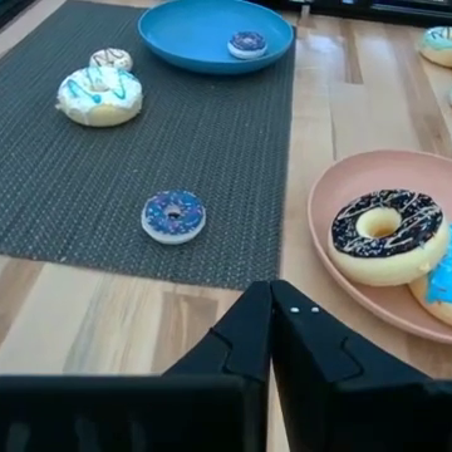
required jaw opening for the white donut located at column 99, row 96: 8.2 cm
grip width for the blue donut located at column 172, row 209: 4.6 cm
